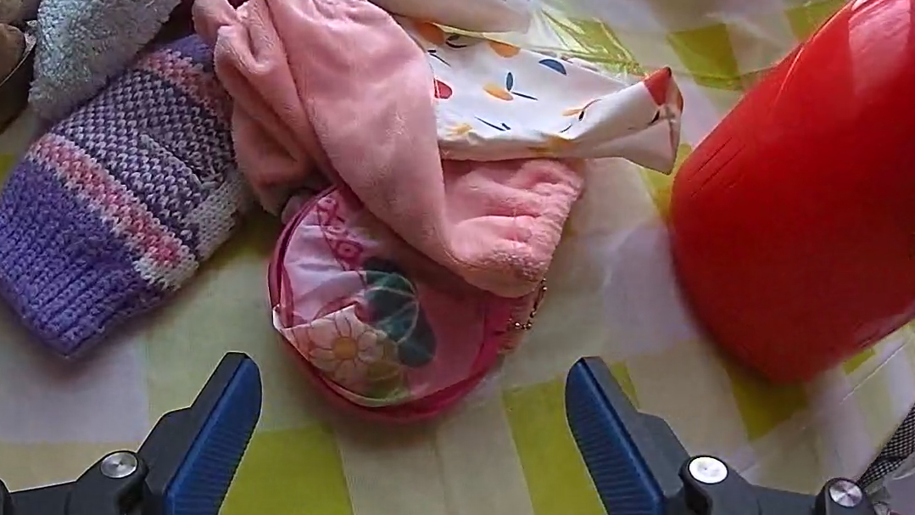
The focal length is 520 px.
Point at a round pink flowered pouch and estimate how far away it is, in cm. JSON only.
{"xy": [388, 330], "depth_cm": 13.8}
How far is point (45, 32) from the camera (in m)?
0.16
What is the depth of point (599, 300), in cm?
19.8
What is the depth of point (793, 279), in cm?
16.0
